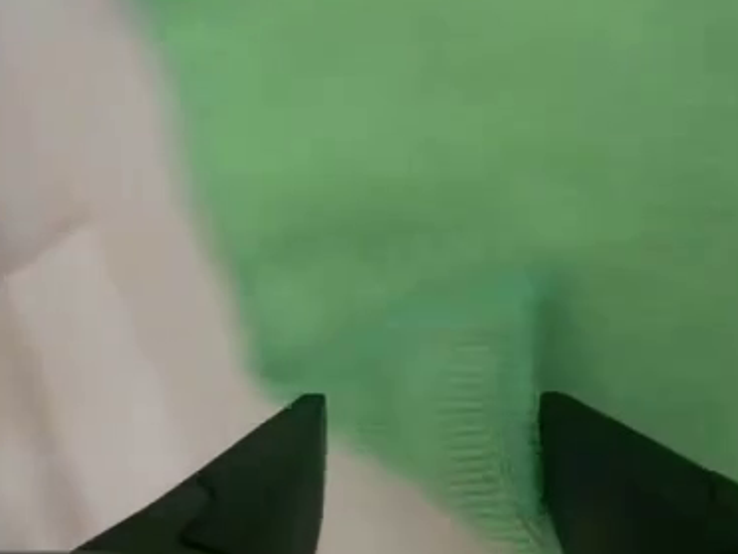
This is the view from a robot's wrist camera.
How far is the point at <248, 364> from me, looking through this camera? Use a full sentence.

The estimated depth of the point at <248, 364> from the camera is 6.2 in.

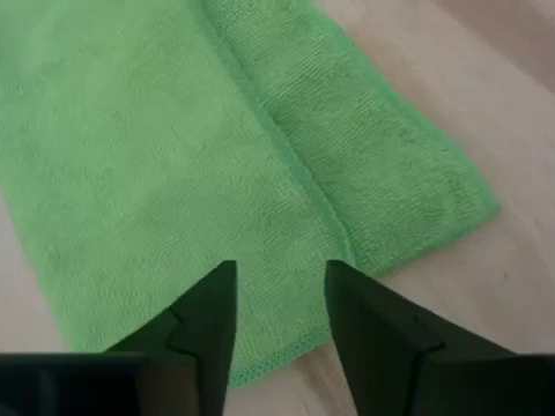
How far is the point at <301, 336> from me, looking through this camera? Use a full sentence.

The estimated depth of the point at <301, 336> from the camera is 5.4 in.

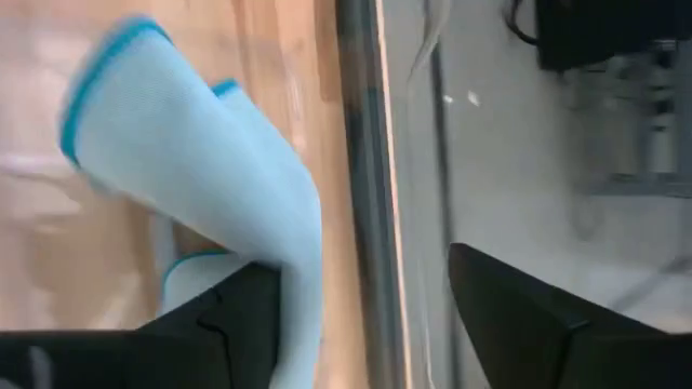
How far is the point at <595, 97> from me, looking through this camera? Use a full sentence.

The estimated depth of the point at <595, 97> from the camera is 89.5 in.

